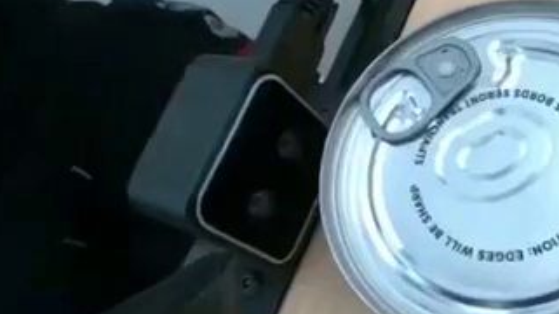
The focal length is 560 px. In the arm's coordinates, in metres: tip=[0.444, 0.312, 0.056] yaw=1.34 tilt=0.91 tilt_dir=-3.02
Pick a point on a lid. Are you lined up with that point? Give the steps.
Lid: pixel (526, 182)
Going straight down, the gripper lands at: (413, 274)
Gap right in the image ≈ 0.024 m
Gap up in the image ≈ 0.017 m
Image right, in the arm's axes = (cos(yaw), sin(yaw)) = (cos(1.34), sin(1.34)) = (0.229, 0.973)
Image up, in the arm's axes = (-sin(yaw), cos(yaw)) = (-0.973, 0.229)
Move = gap right × image right + gap up × image up = 0.024 × (0.229, 0.973) + 0.017 × (-0.973, 0.229) = (-0.011, 0.027) m
Goal = tip + move = (0.444, 0.312) + (-0.011, 0.027) = (0.433, 0.339) m
Length of the move = √((-0.011)² + 0.027²) = 0.029 m
Lined up (within 0.02 m)? 0.029 ≥ 0.02, so no
